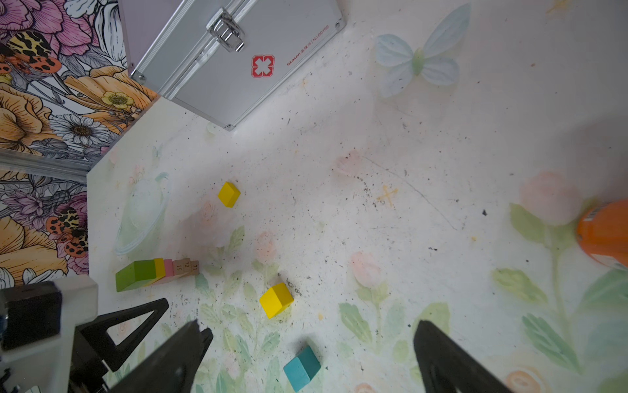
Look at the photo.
Prompt: Distance from camera to the teal cube seen at (301,367): does it exceed 0.1 m? True or false?
Response: True

Prompt: At what distance from the camera does pixel (360,238) appear? (in meters)
Response: 0.280

Prompt: From the camera, how far is pixel (532,50)? (in meters)
Response: 0.217

Prompt: How far from the teal cube seen at (301,367) is pixel (521,38)? (in meters)
Response: 0.411

Prompt: Does pixel (492,41) fall at a range of less than 0.48 m from the camera? True or false?
Response: True

Prompt: Taking pixel (521,38) as the reference, how far behind it is pixel (196,192) in depth? (in meters)
Response: 0.222

